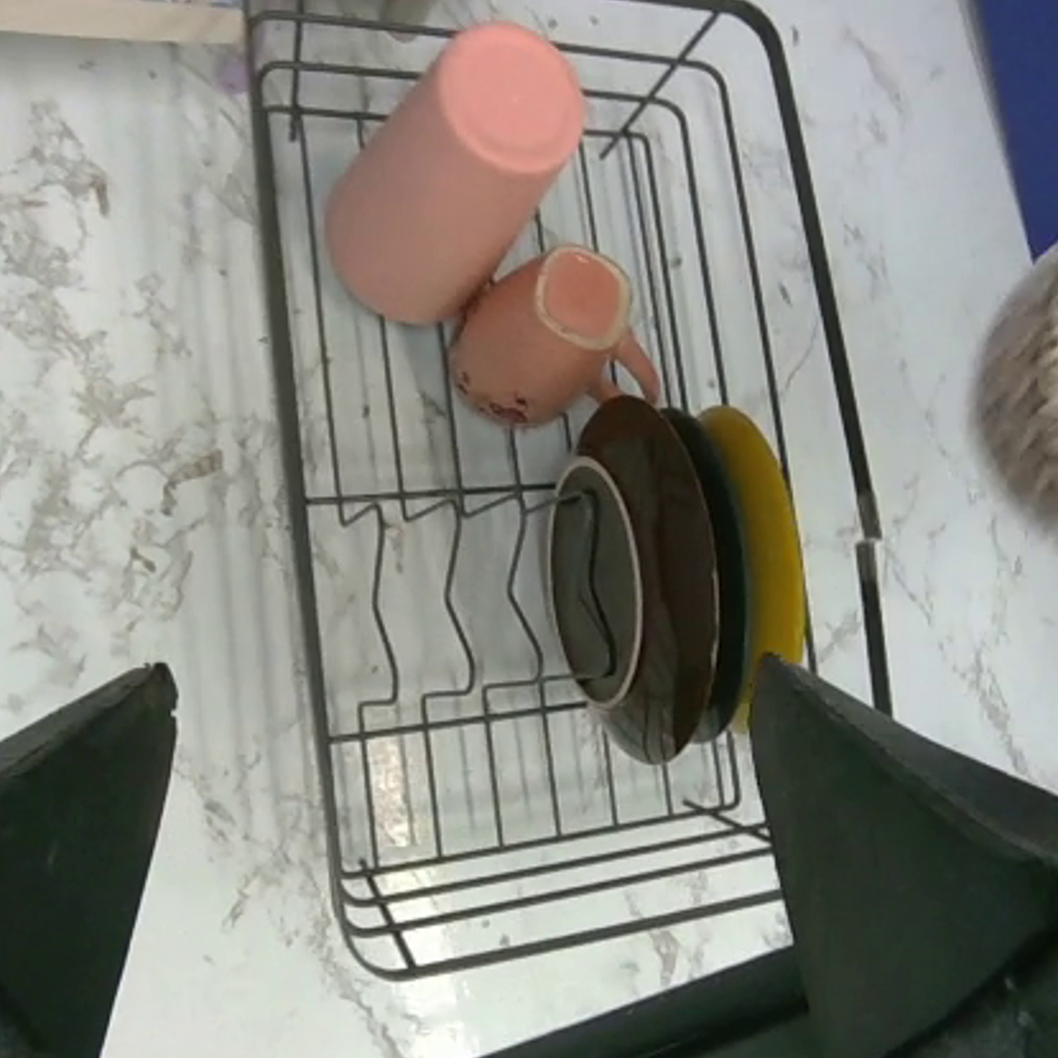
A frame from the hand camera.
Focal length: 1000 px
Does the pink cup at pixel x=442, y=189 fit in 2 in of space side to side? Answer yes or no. No
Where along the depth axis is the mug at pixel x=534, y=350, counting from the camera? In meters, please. 0.425 m
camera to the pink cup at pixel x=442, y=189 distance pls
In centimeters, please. 38.6 cm
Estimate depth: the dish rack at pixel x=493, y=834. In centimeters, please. 48.4 cm
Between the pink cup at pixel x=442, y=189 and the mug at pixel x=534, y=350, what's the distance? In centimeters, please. 7.7 cm
